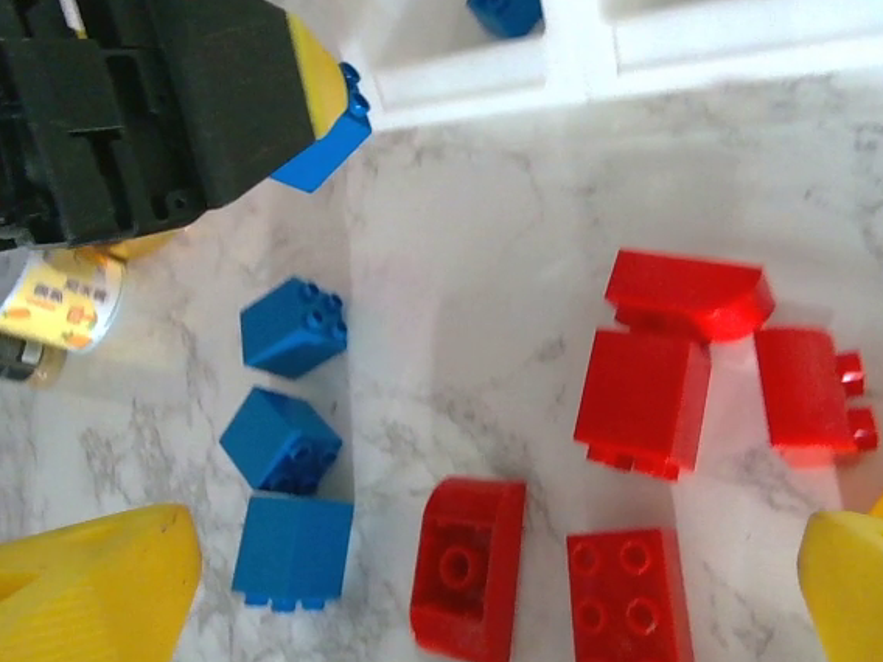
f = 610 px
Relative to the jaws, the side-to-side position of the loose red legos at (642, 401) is 4.4 cm to the right.
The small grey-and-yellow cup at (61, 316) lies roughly 42.8 cm from the fingertips.
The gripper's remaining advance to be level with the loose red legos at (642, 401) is 8.9 cm.
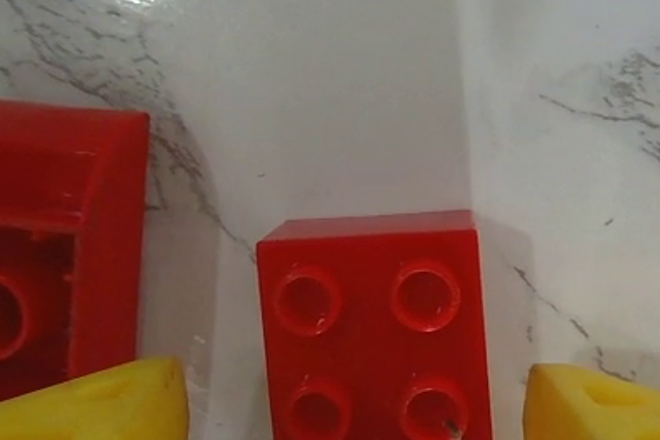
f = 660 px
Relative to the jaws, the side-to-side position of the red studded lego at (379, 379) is 0.3 cm to the right.
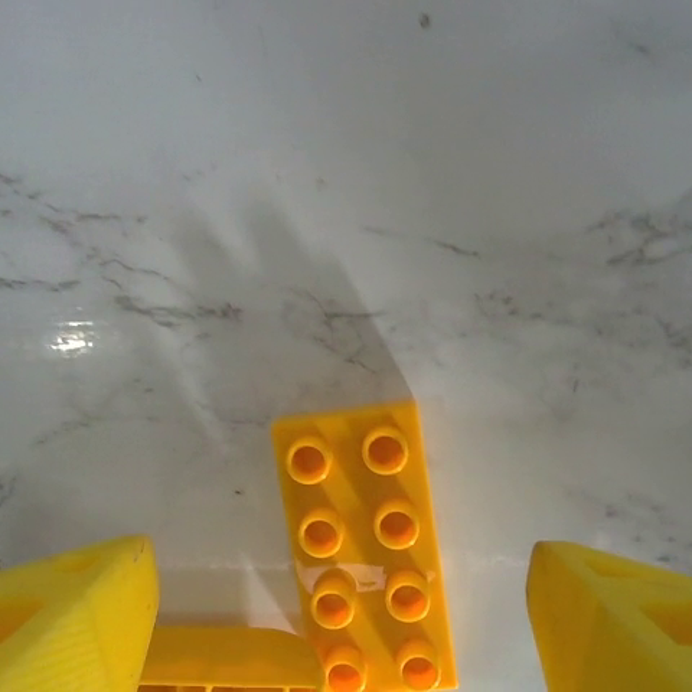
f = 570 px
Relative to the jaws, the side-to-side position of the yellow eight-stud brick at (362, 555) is 0.4 cm to the right.
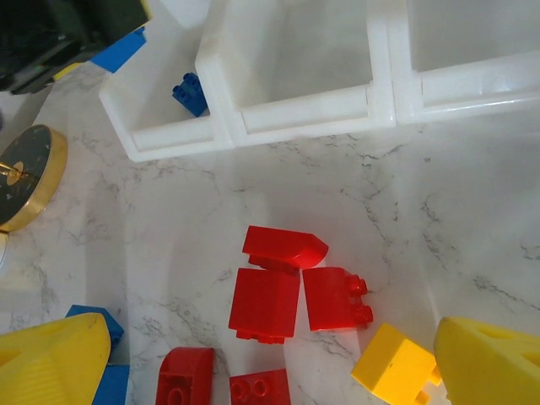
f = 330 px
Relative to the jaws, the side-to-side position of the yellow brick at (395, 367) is 6.0 cm to the right.
